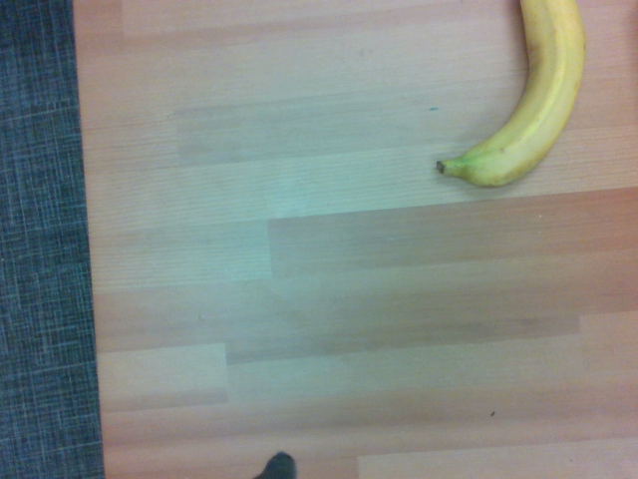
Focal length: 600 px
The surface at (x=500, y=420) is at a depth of 409 millimeters.
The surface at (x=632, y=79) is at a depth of 419 millimeters.
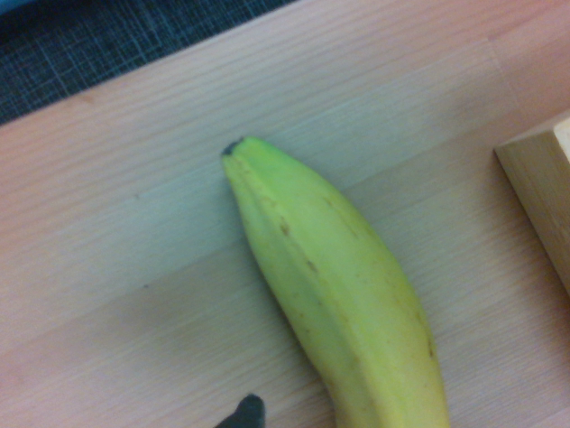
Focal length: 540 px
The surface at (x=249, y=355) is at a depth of 173 millimeters.
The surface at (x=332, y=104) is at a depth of 178 millimeters.
